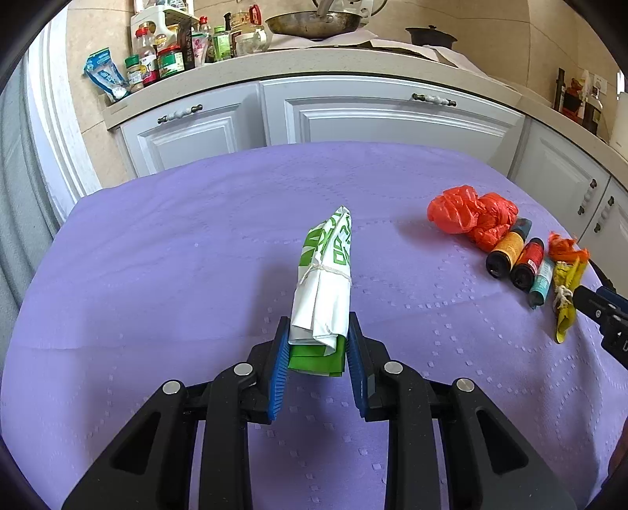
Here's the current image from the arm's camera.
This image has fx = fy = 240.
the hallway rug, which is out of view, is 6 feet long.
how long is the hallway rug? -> 6 feet long
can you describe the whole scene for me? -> a two-jaw gripper reaches over a table with a purple cover, with a folded white and green bag between its jaws. off to the right are a crumpled red-orange bag and some small, colourful rolled items. behind the table is a kitchen counter with white cabinets, a pan, a black pot and a bunch of bottles and jars.
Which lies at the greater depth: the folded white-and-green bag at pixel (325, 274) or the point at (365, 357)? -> folded white-and-green bag at pixel (325, 274)
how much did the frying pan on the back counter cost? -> i can't tell the pan's price from a photo.
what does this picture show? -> a black gripper over a purple-covered table with folded and bunched-up bags on it, in front of a kitchen counter.
